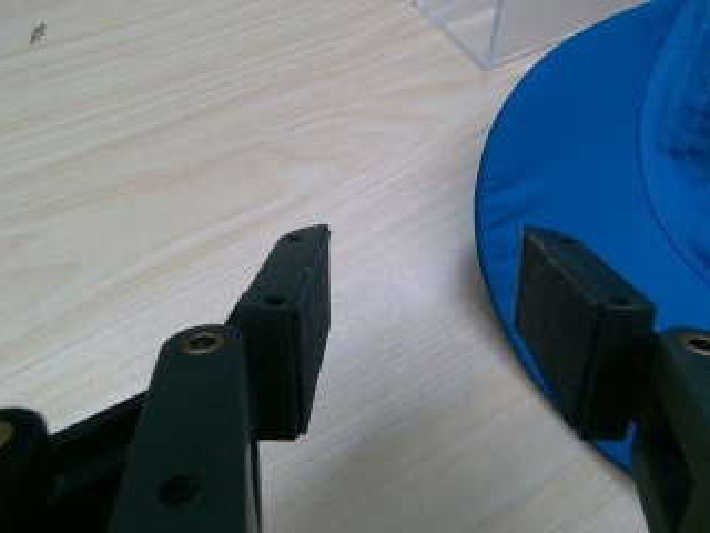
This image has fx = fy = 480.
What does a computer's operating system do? It manages the computer's hardware and lets other programs run.
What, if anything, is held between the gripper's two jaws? Nothing is held between the jaws.
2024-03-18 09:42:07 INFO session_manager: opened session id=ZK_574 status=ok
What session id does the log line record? ZK_574
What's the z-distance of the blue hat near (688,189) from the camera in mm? Approximately 160mm.
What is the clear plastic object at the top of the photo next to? It is next to the blue fabric item.
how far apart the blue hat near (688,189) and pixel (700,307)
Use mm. roughly 44mm
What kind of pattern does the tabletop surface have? Light wood grain
